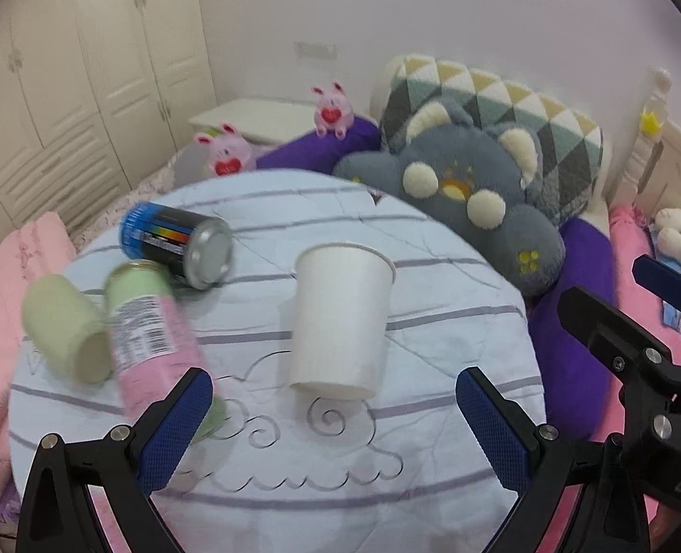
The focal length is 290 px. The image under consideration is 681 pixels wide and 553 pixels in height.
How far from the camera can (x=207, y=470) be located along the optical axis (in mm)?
152

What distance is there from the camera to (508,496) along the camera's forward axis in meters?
0.13

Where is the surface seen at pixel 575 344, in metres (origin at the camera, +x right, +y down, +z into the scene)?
(0.384, 0.106, 0.357)

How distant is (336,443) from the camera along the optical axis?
16.8 centimetres

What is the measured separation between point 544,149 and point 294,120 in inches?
38.46

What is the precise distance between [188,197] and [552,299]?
2.141 ft

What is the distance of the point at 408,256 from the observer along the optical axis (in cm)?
27.0

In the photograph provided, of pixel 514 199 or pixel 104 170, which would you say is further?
pixel 104 170

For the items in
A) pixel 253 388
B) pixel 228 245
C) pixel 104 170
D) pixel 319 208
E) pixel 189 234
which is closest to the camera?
pixel 253 388

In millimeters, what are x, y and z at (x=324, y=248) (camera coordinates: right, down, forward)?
(-10, -18, 189)

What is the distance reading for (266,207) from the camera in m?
0.32

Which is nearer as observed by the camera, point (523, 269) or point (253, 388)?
point (253, 388)

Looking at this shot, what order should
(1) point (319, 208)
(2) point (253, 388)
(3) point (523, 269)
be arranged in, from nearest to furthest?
(2) point (253, 388) → (1) point (319, 208) → (3) point (523, 269)

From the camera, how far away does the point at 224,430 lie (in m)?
0.17

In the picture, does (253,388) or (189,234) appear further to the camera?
(189,234)

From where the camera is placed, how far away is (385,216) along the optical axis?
30.9 cm

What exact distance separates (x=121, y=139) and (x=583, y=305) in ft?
6.55

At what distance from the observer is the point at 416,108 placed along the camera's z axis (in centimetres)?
74.9

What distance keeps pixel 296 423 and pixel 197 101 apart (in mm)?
2072

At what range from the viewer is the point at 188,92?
4.765 feet

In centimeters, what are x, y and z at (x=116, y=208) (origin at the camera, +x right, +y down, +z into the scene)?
(-107.4, -33.6, 109.2)

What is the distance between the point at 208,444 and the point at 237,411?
3.3cm

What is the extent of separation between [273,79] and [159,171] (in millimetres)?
945
